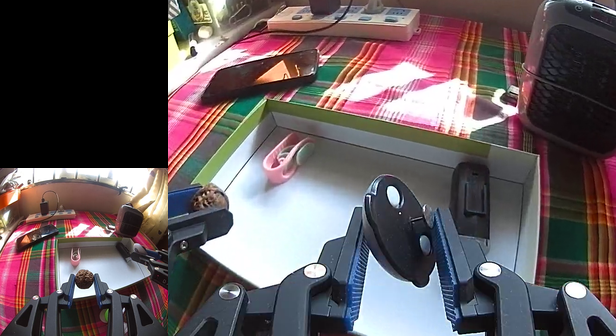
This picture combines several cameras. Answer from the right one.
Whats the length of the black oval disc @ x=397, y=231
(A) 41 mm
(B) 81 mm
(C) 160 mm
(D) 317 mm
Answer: A
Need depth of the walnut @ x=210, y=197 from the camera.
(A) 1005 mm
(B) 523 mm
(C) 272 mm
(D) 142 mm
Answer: D
